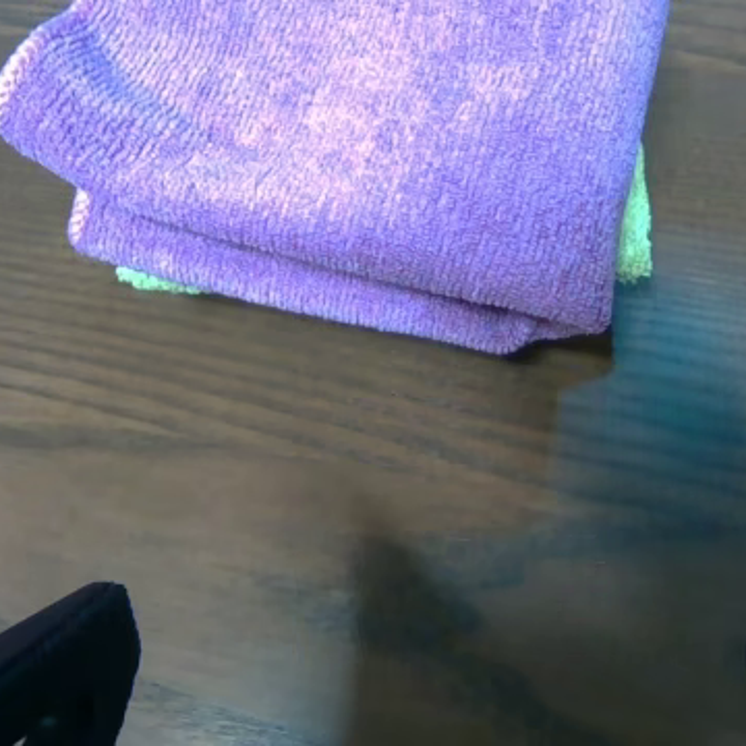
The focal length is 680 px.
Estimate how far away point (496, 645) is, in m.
0.17
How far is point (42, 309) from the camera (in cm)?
23.3
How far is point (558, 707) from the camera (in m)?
0.16
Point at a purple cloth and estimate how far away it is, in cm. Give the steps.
Location: (349, 162)
Edge pixels: (59, 176), (630, 176)
Span in pixels = 630 - 59 = 571 px
Actual span ~ 13.6 cm
Depth = focal length * actual span / span in pixels = 680 * 13.6 / 571 = 16.2 cm
